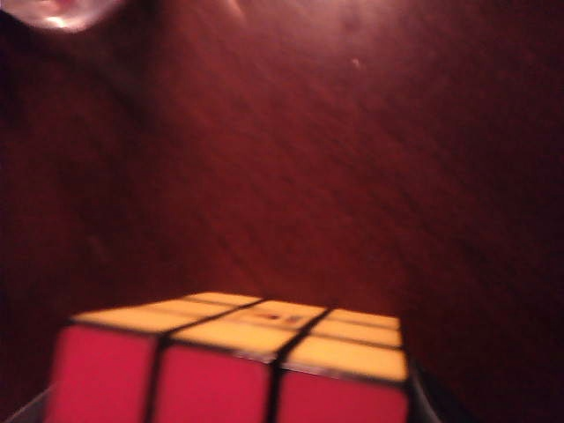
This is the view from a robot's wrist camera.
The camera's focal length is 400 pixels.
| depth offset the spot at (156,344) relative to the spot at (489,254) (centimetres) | -4.4 |
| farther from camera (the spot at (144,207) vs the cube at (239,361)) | spot at (144,207) |
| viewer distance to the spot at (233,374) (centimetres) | 5.9 |
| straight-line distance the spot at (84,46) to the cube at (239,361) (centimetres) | 13.9 |
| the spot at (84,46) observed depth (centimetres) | 14.8 |
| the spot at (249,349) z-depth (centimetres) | 6.2 |
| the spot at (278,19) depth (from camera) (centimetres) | 13.0 |
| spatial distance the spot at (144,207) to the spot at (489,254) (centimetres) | 10.6 |
